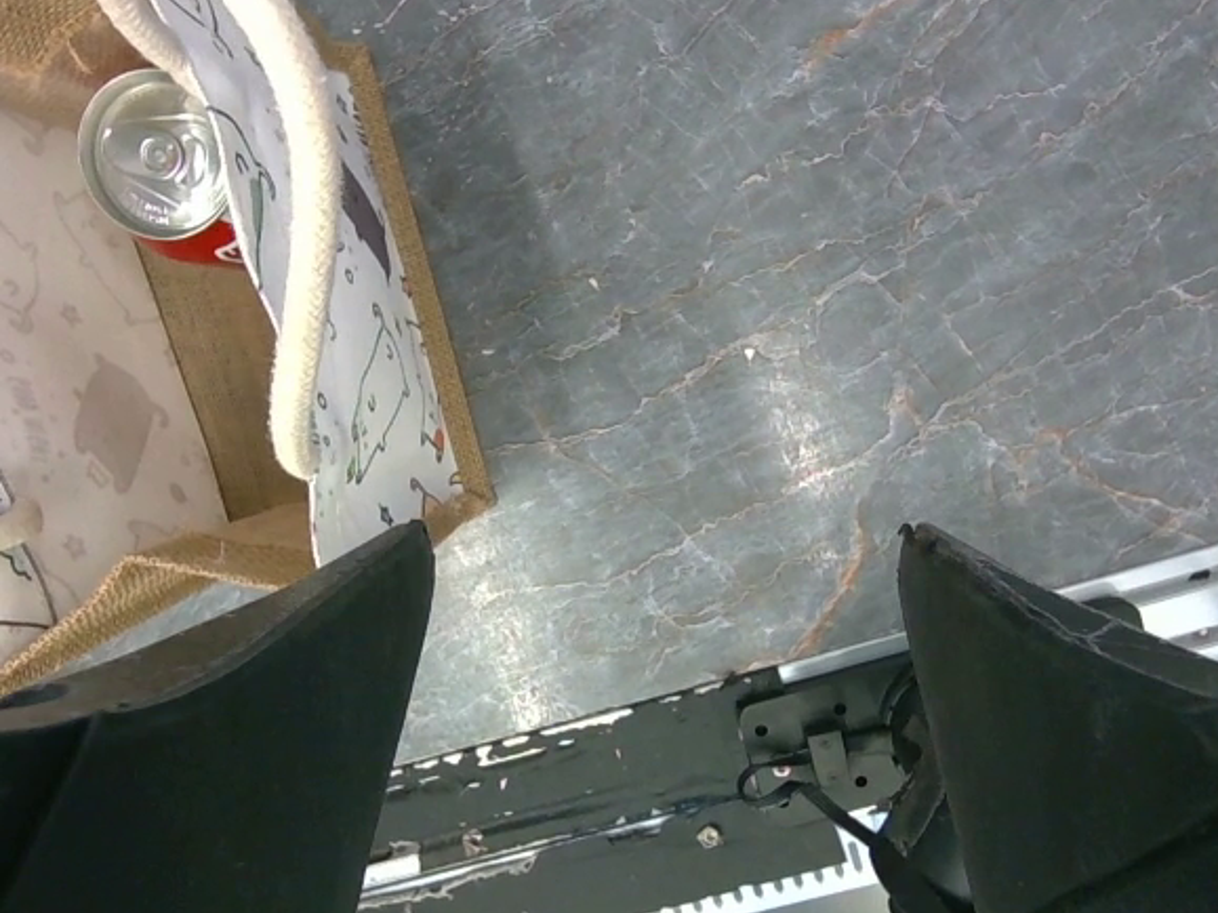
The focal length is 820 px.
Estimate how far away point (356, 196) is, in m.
0.327
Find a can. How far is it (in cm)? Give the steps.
Position in the image: (152, 165)
Endpoints: (133, 73), (170, 258)
Span in the image = sqrt((170 - 133)^2 + (258 - 73)^2) = 189 px
Real span ≈ 5.9 cm
Distance = focal length * real span / span in the image = 820 * 5.9 / 189 = 25.6 cm
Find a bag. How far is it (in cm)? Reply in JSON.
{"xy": [64, 49], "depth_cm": 25.0}
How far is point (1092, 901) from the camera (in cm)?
8.3
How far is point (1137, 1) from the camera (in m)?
0.356
